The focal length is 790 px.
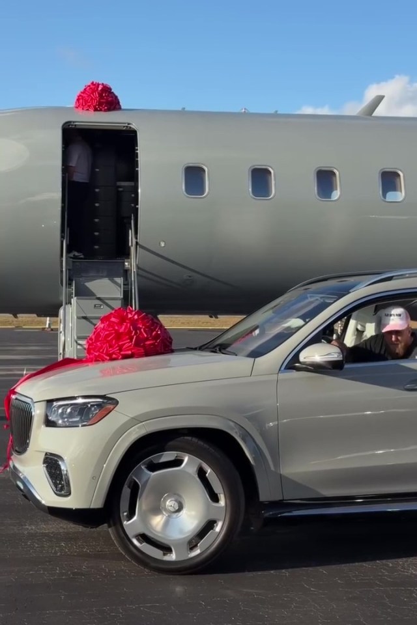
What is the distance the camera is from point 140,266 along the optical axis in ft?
37.2

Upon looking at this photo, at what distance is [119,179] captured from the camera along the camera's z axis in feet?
39.9

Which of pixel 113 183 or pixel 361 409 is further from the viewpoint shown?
pixel 113 183

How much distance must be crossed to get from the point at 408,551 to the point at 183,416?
1.80 meters

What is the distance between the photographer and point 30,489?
4617 millimetres

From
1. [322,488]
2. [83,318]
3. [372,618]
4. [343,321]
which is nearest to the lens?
[372,618]

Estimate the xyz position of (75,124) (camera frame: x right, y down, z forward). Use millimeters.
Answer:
(-1861, -2648, 11102)

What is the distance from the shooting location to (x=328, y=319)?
5.00 m

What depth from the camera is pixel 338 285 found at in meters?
5.61

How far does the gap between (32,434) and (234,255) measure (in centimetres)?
713

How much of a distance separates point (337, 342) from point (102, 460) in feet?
7.08

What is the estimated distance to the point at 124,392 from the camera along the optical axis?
461 cm

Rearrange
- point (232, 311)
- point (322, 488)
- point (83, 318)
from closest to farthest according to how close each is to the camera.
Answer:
point (322, 488) → point (83, 318) → point (232, 311)

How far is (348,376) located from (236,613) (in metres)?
1.58

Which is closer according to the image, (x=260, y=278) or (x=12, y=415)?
(x=12, y=415)

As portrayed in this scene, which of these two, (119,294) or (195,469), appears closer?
(195,469)

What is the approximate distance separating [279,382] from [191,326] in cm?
3420

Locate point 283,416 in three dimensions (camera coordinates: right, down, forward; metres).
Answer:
(0.45, 0.62, 4.70)

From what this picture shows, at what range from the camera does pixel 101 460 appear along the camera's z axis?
4.49 metres

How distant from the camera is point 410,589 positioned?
440 cm

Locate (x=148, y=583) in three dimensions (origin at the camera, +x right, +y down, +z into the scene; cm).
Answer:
(-34, 153, 446)

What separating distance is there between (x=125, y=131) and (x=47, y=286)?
253cm

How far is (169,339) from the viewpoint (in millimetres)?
5980
